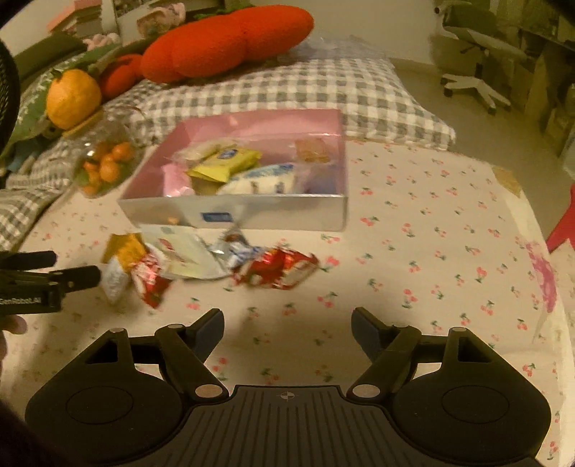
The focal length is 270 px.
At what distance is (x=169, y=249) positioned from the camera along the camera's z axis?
22.1 cm

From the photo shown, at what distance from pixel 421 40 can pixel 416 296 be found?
2.25m

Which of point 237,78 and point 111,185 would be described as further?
point 237,78

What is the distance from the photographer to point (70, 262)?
281 mm

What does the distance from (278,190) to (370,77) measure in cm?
30.0

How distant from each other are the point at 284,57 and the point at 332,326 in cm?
54.1

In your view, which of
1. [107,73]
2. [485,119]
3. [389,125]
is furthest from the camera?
[485,119]

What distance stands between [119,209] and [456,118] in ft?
5.13

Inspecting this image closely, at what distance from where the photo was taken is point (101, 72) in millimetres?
487

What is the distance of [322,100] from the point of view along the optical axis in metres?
0.36

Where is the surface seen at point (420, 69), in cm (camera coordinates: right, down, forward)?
(105.5, -142.8, 161.0)

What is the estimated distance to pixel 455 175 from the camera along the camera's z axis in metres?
0.30

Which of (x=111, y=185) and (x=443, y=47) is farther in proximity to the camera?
(x=443, y=47)

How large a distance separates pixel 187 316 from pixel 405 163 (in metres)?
0.32

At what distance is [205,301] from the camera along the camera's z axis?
22.6 centimetres

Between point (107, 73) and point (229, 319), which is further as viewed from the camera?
point (107, 73)

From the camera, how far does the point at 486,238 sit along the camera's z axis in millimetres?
238

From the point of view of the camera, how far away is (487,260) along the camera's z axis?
222mm

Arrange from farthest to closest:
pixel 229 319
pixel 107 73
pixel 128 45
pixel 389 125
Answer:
pixel 128 45 > pixel 107 73 > pixel 389 125 > pixel 229 319

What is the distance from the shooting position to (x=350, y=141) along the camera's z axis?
366mm

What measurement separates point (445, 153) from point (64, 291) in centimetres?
48.3

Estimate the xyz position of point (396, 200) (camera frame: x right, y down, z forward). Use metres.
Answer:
(0.122, -0.054, 0.284)

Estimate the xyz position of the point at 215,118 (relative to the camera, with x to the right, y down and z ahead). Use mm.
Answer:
(-116, -206, 379)
